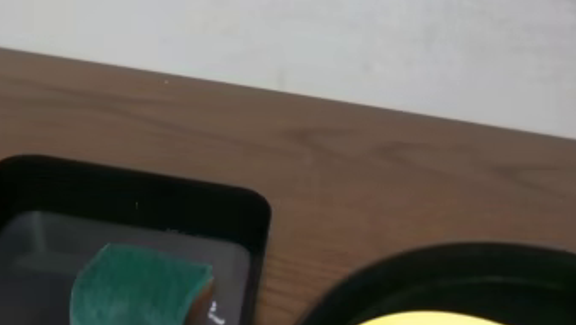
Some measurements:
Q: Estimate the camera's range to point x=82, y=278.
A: about 11.5 in
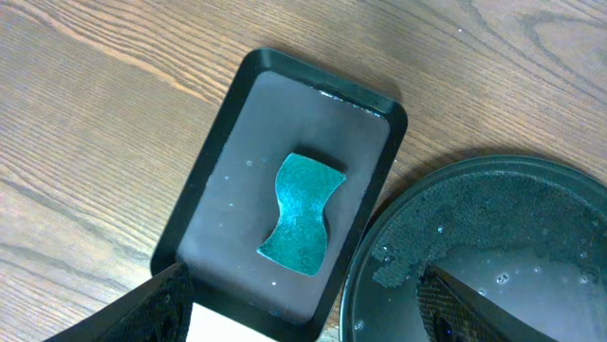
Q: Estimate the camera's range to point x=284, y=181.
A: about 12.8 in
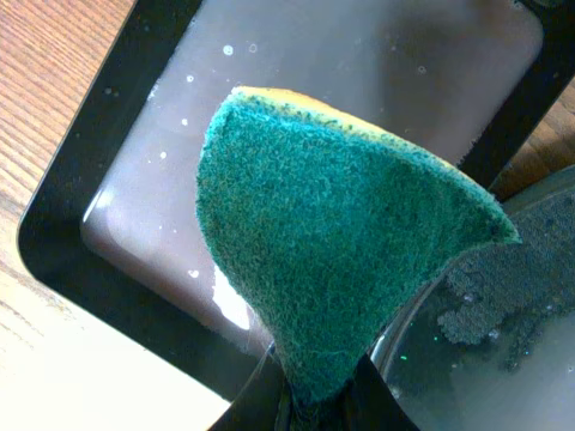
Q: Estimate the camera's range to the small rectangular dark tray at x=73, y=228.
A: about 9.5 in
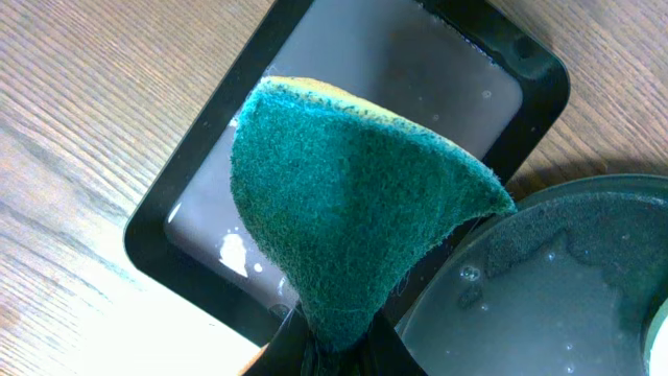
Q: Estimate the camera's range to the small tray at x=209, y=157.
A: about 10.0 in
